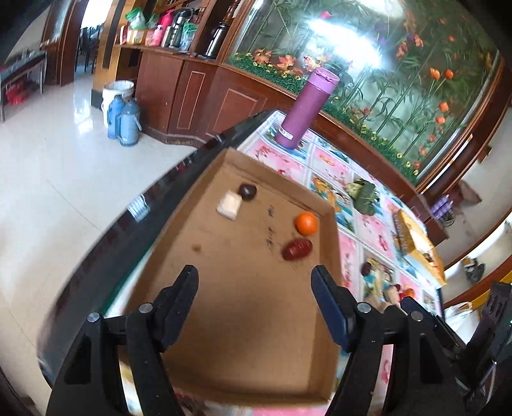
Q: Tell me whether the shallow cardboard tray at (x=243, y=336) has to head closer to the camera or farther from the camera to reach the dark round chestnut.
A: farther
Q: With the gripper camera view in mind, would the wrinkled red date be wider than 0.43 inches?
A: yes
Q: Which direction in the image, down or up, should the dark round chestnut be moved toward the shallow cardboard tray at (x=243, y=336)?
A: down
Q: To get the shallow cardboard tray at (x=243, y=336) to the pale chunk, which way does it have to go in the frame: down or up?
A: up
